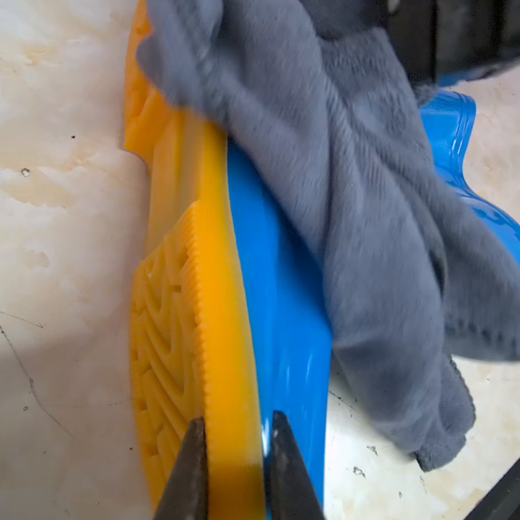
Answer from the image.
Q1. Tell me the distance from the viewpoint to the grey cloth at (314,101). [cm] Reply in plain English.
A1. The grey cloth sits about 9.5 centimetres away.

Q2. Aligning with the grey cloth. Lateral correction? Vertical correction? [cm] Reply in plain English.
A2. Correction is 2.3 centimetres right and 8.0 centimetres up.

